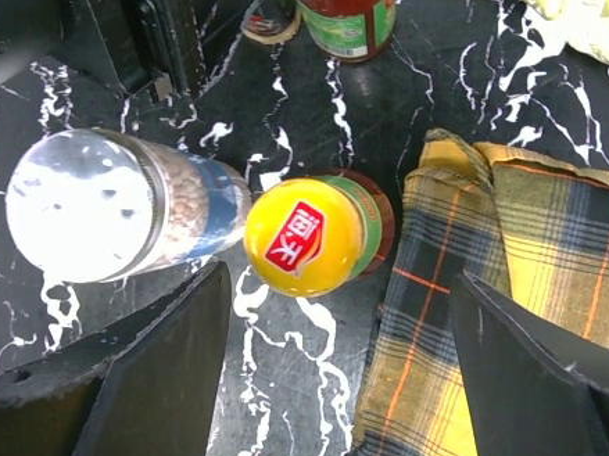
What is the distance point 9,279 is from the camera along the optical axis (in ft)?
1.225

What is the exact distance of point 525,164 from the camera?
11.14 inches

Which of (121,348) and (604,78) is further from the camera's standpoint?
(604,78)

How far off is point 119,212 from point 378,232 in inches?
3.71

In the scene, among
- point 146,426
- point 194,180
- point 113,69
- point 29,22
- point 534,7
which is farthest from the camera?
point 534,7

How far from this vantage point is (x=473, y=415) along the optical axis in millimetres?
124

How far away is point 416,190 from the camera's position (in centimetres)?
31.6

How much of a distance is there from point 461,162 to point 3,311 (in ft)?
1.023

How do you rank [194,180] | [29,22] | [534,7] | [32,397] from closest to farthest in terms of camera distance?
[32,397] < [29,22] < [194,180] < [534,7]

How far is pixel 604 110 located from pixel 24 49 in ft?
0.984

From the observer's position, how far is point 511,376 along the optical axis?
9.5 centimetres

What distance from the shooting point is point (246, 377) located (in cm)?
35.1

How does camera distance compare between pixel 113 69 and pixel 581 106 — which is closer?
pixel 113 69

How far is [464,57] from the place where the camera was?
32.1 centimetres

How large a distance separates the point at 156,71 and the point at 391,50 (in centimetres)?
18.2

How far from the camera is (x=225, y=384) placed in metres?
0.353

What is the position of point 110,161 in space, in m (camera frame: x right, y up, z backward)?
(-0.070, 0.024, -0.199)

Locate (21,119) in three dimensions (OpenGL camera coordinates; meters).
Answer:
(-0.186, 0.072, -0.368)

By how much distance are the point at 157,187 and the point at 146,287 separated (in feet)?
0.555

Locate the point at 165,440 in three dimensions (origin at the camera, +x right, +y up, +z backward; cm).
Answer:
(-2.5, -3.8, -10.1)

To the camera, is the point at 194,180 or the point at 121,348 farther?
the point at 194,180

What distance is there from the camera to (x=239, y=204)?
314 millimetres

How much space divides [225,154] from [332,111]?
0.238 ft
